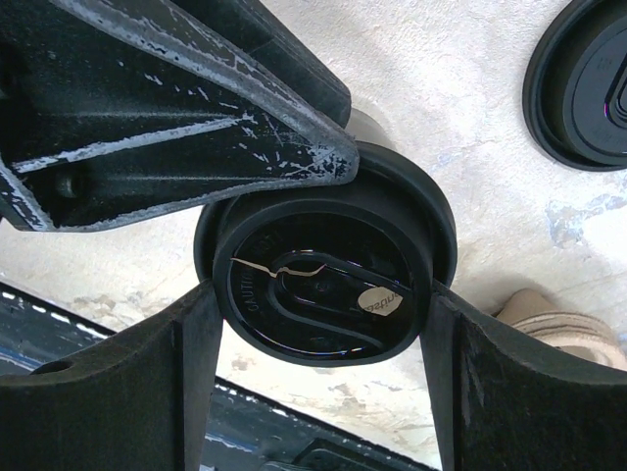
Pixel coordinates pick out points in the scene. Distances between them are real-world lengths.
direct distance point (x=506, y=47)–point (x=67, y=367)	20 centimeters
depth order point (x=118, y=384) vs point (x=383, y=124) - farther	point (x=383, y=124)
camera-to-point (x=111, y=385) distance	7 centimeters
